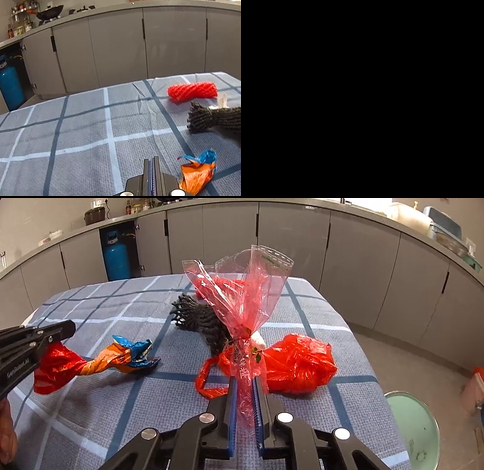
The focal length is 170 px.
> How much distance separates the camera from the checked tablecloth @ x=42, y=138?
Approximately 11.7 inches.
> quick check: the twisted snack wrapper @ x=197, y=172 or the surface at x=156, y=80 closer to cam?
It looks like the twisted snack wrapper @ x=197, y=172 is nearer.
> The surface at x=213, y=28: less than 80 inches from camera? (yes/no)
yes
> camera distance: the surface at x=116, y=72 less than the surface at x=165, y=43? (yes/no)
no
